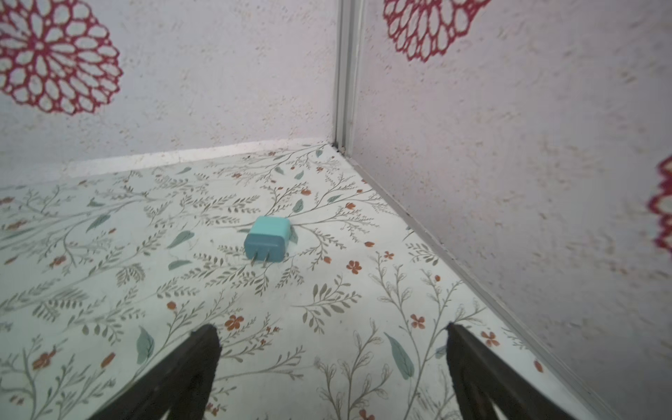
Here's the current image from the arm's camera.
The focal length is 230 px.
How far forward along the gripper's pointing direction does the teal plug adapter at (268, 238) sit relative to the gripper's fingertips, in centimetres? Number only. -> 14.9
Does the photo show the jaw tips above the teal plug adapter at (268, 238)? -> no
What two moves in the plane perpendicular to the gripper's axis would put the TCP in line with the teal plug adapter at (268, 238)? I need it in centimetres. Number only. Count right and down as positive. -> -7.2, 5.5
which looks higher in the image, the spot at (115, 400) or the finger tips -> the finger tips
